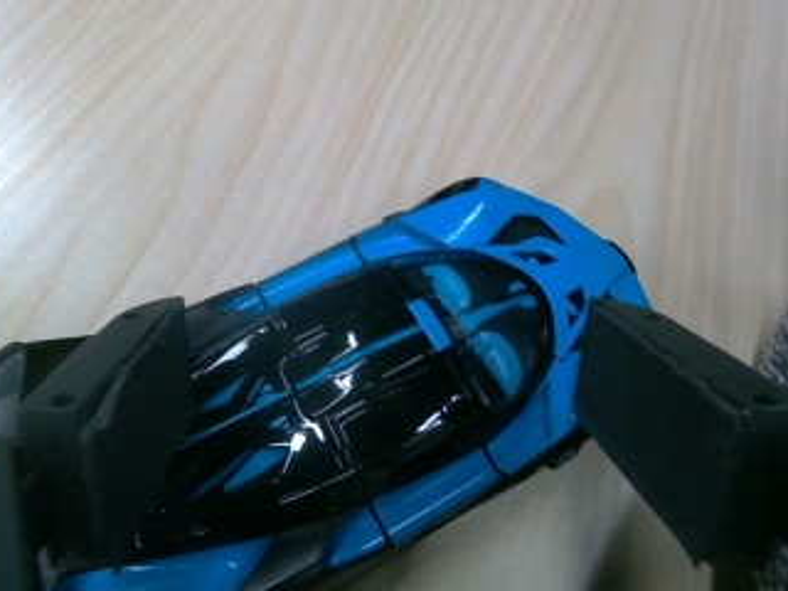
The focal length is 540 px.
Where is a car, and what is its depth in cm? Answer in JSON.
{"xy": [385, 363], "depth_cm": 10.7}
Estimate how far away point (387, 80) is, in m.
0.188
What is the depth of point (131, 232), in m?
0.156
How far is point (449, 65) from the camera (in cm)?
19.2
